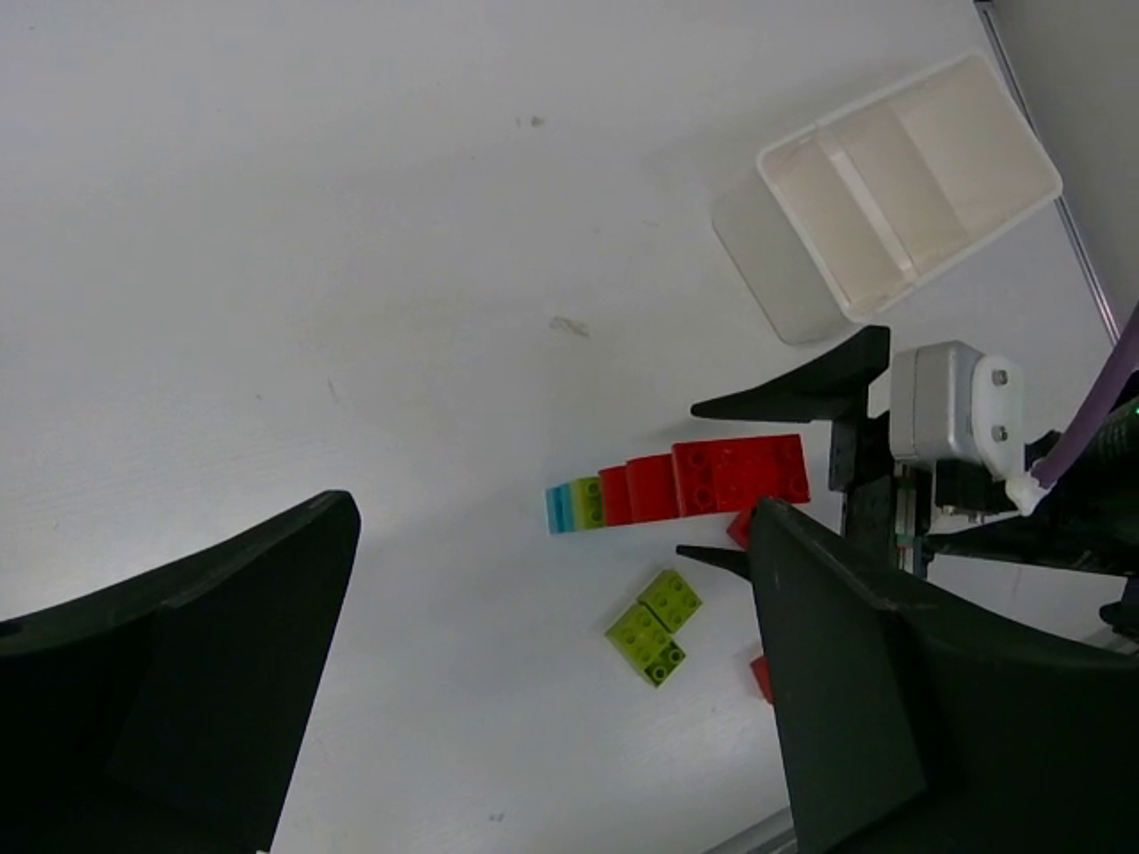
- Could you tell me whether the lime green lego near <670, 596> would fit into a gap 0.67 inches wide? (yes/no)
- No.
